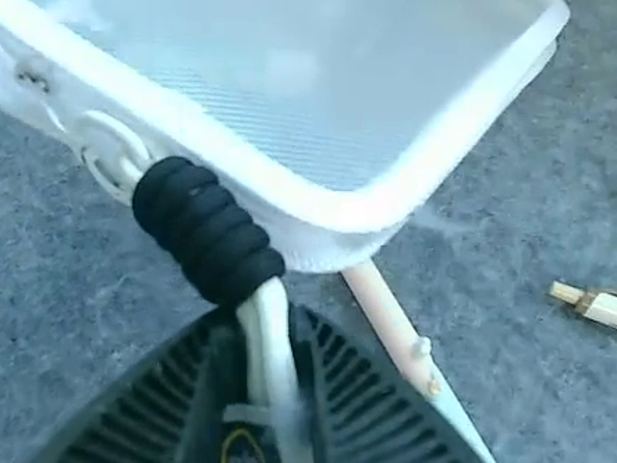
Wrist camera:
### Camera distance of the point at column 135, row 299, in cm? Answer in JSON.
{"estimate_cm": 22.4}

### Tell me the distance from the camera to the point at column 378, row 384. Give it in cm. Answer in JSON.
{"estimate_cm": 10.5}

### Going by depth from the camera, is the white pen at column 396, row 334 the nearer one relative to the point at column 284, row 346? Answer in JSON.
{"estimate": false}

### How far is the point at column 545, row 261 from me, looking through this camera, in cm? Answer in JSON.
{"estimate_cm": 23.8}

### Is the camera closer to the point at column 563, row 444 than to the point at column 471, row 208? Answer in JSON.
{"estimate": true}

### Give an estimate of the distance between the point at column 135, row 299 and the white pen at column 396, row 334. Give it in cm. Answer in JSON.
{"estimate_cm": 9.2}

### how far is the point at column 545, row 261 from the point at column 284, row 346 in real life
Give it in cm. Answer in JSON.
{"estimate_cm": 14.9}

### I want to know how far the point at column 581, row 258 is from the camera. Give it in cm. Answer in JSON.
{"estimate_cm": 23.9}

